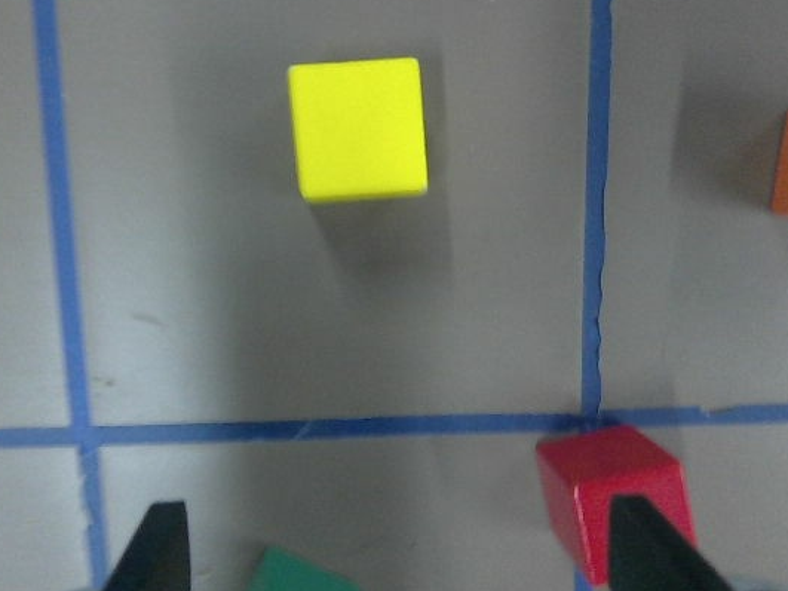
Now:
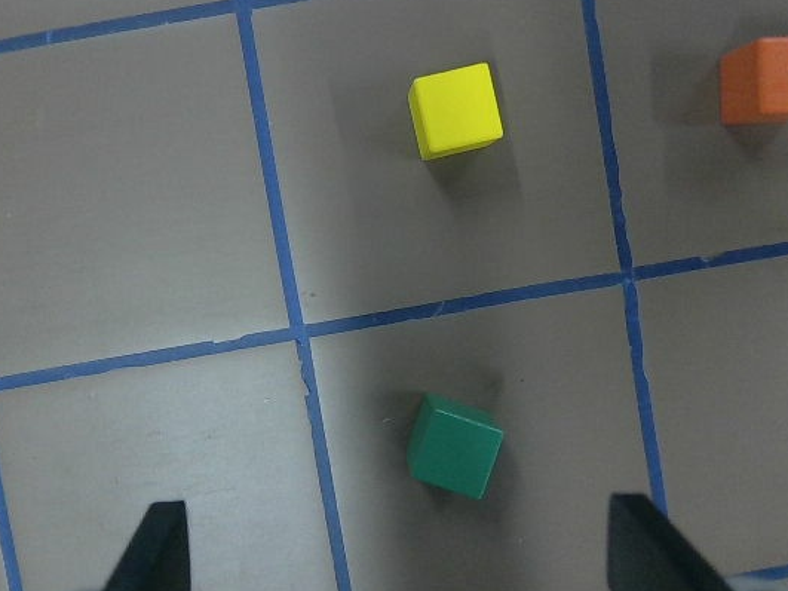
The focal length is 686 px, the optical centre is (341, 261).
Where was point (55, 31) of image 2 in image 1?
out of view
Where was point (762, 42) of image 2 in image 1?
out of view
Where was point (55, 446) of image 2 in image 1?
out of view
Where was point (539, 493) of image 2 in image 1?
out of view
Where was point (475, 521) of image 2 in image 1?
out of view
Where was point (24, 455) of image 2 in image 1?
out of view
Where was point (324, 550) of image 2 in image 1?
out of view
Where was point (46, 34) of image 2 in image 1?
out of view
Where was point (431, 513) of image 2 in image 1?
out of view
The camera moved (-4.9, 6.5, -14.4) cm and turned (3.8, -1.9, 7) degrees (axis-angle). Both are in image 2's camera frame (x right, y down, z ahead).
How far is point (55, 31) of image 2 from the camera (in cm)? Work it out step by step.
In image 1: out of view, so can't triangulate
Depth by eye ≈ 49.0 cm
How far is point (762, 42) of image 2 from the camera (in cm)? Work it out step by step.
In image 1: out of view, so can't triangulate
Depth by eye ≈ 44.6 cm
